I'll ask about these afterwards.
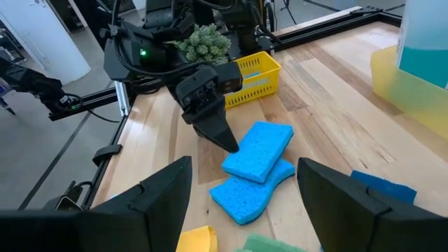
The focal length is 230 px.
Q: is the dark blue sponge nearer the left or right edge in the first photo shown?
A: right
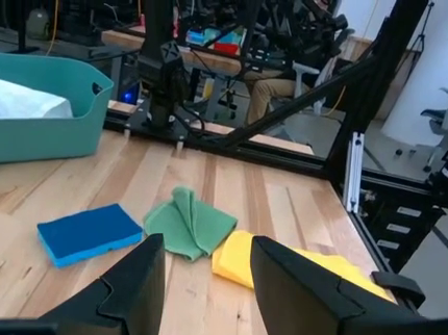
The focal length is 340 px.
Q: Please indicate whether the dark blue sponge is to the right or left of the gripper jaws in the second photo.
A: left
